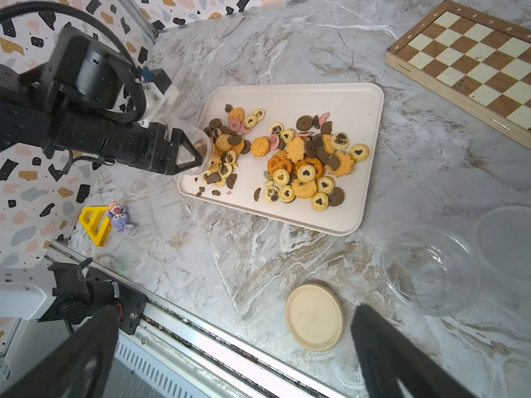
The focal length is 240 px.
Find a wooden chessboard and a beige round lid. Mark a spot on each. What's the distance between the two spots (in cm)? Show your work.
Wooden chessboard: pixel (506, 72), depth ≈ 33.6 cm
Beige round lid: pixel (314, 313), depth ≈ 35.0 cm
Gap across the image ≈ 41.4 cm
Depth gap = 35.0 − 33.6 = 1.4 cm
Straight-line distance = √(gap across the image² + depth gap²) = √(41.4² + 1.4²) = 41.4 cm
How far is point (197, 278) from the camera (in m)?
0.46
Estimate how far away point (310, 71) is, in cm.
51.6
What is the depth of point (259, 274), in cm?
41.7
